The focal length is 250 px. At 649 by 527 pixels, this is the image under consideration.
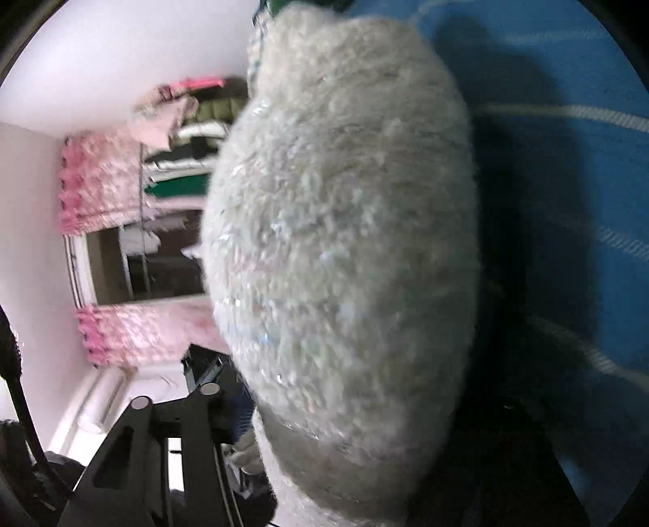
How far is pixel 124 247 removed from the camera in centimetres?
308.3

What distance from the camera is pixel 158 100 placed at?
1413 mm

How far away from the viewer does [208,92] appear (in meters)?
1.609

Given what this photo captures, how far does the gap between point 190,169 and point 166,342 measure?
6.860 ft

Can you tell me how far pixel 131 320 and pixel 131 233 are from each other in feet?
4.902

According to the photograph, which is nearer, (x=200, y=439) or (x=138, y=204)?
(x=200, y=439)

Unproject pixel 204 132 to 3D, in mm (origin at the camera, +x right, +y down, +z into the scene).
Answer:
(-911, -1088, 1527)

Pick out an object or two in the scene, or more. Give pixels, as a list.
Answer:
- shawl (345, 243)

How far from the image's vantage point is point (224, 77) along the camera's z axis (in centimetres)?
154.9

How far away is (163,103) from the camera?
4.586ft

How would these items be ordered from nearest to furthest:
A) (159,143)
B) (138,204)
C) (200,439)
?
(200,439)
(159,143)
(138,204)

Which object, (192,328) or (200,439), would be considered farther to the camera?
(192,328)

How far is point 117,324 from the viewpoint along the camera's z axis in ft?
7.855

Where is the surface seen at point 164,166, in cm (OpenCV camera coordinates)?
(-133.7, -91.3, 165.4)

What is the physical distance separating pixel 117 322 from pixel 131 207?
4.869ft

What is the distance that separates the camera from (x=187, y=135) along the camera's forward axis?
59.48 inches

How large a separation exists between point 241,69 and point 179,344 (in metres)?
3.011

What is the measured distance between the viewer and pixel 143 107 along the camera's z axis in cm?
138.7
